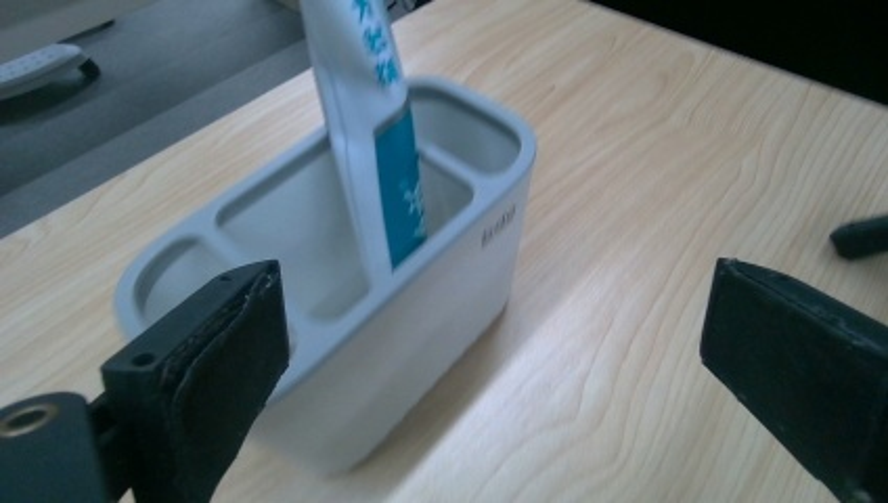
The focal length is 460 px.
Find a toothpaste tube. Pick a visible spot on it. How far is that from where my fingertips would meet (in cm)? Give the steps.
Where the fingertips would meet: at (485, 277), depth: about 11.2 cm
Toothpaste tube: at (359, 78), depth: about 15.0 cm
Forward = object depth - fingertip depth = 15.0 - 11.2 = 3.8 cm
Right of the fingertips: about -3.8 cm
Down from the fingertips: about -6.4 cm
Total distance = sqrt(forward^2 + right^2 + down^2) = sqrt(3.8^2 + (-3.8)^2 + (-6.4)^2) = 8.4 cm
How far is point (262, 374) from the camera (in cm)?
7.9
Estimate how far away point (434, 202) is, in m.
0.18
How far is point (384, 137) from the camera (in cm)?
16.0
